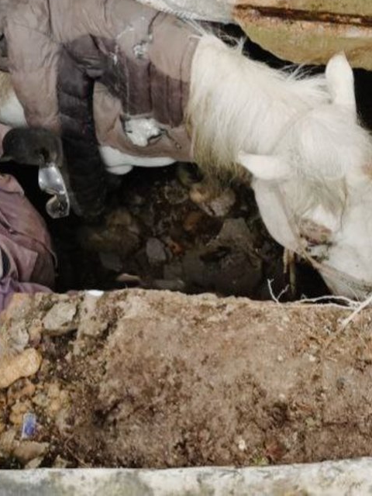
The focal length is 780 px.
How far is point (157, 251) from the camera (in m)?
4.69
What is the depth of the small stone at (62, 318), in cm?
274.6
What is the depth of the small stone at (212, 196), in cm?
466.0
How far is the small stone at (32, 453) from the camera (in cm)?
245.3
